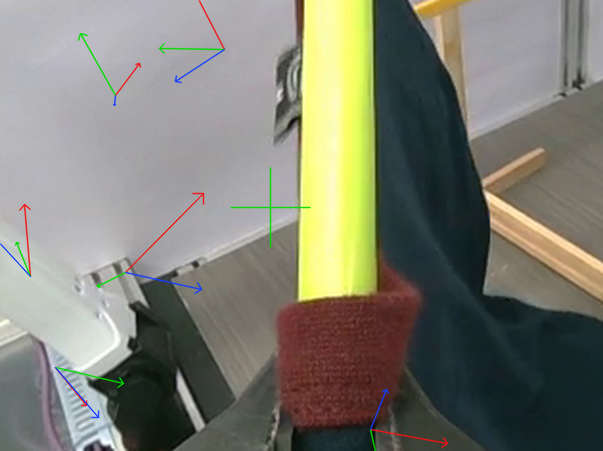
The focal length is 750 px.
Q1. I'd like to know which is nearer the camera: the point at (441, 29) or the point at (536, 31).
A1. The point at (441, 29)

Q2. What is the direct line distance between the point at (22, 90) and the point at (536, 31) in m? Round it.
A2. 0.72 m

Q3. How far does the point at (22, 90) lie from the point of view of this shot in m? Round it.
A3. 0.85 m

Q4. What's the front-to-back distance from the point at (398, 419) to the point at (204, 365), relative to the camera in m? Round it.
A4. 0.73 m

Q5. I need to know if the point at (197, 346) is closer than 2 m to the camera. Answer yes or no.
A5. Yes

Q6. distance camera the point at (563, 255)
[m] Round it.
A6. 0.80 m

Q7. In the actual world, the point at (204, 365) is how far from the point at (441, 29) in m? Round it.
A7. 0.44 m

